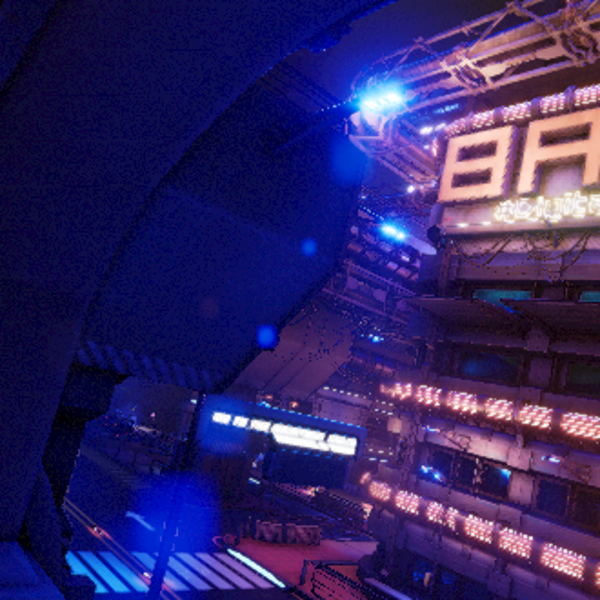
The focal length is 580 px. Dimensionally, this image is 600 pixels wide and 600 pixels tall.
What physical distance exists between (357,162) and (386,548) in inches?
768

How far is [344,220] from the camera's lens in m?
13.0

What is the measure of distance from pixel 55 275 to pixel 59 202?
1.21 m

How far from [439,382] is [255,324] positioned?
51.7 feet

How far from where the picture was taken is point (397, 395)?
27.9 metres

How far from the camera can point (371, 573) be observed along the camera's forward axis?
27.0 m

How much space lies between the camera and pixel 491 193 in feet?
84.2

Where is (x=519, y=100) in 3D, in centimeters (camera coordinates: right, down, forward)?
(1210, -1107, 3218)

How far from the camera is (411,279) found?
40.7 m

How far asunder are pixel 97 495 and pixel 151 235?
25.8 meters

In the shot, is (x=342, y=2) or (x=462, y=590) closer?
(x=342, y=2)

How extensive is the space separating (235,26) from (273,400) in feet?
192

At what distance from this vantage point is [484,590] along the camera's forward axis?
23655mm

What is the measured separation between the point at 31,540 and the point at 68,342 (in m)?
3.98

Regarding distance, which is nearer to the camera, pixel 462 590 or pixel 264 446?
pixel 462 590

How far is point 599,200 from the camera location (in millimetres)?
22605

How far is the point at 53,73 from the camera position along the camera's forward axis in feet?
23.5

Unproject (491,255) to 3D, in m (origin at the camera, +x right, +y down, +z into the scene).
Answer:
(8.78, -2.08, 26.84)

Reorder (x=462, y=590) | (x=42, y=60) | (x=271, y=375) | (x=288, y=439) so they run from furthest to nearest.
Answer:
(x=271, y=375) → (x=462, y=590) → (x=288, y=439) → (x=42, y=60)

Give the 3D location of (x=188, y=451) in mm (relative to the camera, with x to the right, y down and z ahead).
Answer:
(-2395, 3215, 12424)

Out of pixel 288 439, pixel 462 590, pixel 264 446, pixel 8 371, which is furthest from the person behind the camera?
pixel 264 446

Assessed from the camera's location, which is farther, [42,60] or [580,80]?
[580,80]

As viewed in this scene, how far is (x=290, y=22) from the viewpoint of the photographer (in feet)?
21.8
